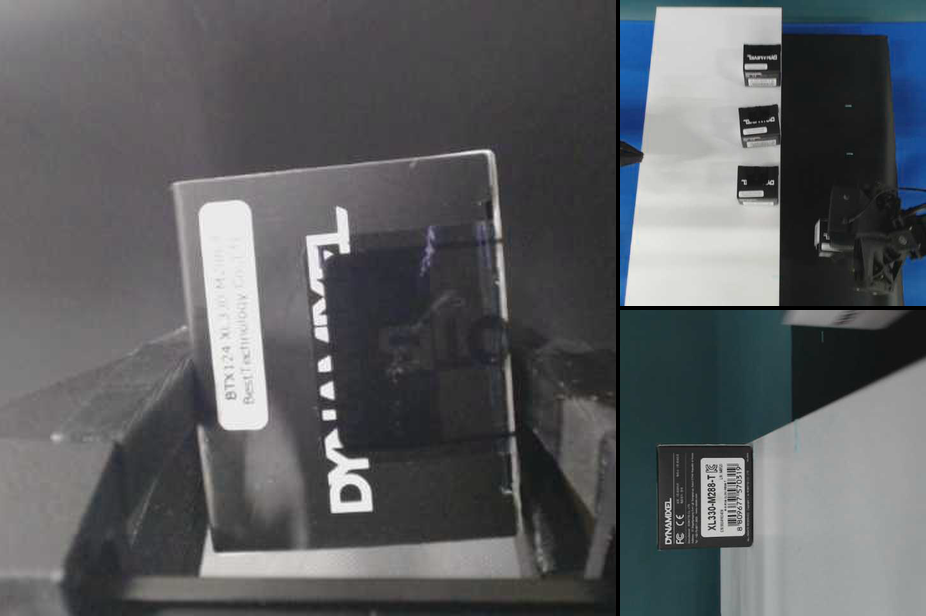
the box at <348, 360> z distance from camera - 12.6 cm
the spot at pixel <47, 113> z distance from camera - 22.2 cm
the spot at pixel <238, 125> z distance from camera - 21.5 cm
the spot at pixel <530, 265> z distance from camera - 21.0 cm
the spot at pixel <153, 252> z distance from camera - 22.3 cm
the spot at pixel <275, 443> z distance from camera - 12.8 cm
